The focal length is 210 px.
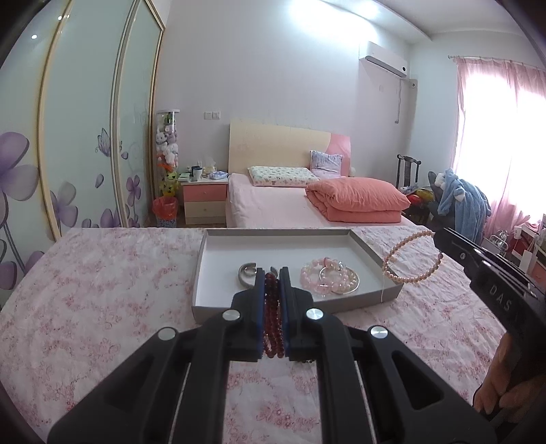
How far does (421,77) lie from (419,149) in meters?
1.20

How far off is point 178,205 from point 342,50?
9.041ft

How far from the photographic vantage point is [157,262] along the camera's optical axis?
33.9cm

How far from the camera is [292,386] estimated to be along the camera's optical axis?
6.74 inches

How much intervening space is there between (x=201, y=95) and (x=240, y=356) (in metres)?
2.37

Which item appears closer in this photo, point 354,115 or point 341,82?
point 341,82

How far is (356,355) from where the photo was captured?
66mm

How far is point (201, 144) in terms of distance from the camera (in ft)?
6.76

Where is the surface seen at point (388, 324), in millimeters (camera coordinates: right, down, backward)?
(171, 151, -249)

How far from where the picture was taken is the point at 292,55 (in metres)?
1.84

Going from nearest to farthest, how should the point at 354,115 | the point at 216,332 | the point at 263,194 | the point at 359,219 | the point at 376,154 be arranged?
1. the point at 216,332
2. the point at 359,219
3. the point at 263,194
4. the point at 354,115
5. the point at 376,154

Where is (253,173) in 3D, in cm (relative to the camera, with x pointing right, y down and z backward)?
(-18.2, -47.8, -197.9)

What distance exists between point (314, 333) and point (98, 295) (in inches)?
13.30

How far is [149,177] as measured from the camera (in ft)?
6.32

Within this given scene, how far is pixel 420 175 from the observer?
2.40 m

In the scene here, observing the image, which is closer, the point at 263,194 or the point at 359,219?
the point at 359,219

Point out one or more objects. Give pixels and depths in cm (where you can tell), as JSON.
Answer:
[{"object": "bedspread", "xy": [102, 290], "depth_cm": 24.3}, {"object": "grey tray", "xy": [201, 263]}, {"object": "silver bangle", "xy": [248, 273]}, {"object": "dark red bead bracelet", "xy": [272, 314]}, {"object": "pink pearl bracelet", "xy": [411, 260]}]

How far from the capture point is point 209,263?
0.35 m
